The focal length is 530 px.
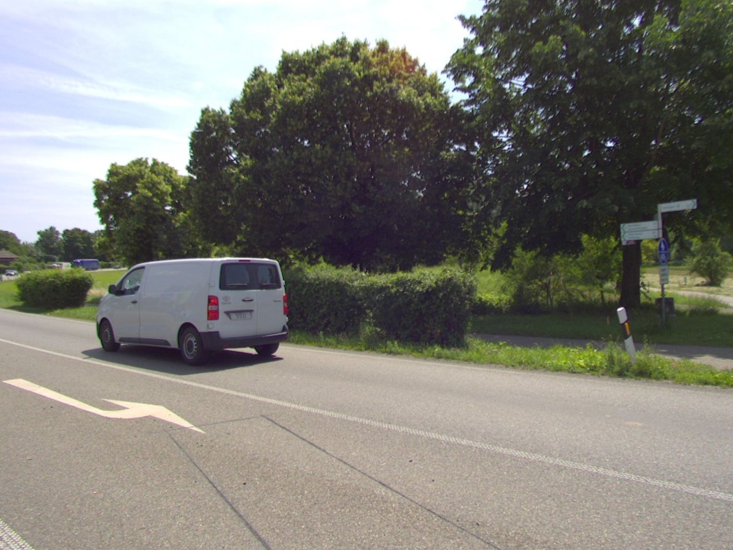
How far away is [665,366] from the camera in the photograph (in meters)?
7.81

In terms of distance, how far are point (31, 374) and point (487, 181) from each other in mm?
13501

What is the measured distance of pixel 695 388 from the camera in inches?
282

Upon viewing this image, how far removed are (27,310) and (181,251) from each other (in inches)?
347

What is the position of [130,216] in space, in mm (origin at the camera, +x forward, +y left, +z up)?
(32966, 14809, 3583)

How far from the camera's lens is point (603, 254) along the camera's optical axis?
21711mm

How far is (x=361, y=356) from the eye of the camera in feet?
34.6

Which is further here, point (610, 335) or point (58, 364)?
point (610, 335)

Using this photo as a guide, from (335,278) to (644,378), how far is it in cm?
725

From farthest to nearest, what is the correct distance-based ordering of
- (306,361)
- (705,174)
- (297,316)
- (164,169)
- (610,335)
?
1. (164,169)
2. (705,174)
3. (610,335)
4. (306,361)
5. (297,316)

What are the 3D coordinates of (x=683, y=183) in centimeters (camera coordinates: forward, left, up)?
(1495, -890, 248)

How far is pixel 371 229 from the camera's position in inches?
782

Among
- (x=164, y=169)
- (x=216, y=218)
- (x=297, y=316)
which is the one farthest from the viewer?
(x=164, y=169)

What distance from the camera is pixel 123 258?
3396cm

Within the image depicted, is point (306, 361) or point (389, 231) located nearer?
point (306, 361)

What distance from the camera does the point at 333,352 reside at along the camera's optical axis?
1124cm

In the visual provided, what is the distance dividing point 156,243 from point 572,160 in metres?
25.3

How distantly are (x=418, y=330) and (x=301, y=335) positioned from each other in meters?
3.15

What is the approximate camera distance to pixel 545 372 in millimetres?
8534

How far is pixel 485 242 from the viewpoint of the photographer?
20481 millimetres

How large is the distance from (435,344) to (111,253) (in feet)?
104

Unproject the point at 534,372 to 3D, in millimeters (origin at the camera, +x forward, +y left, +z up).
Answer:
(8550, -2714, -1534)
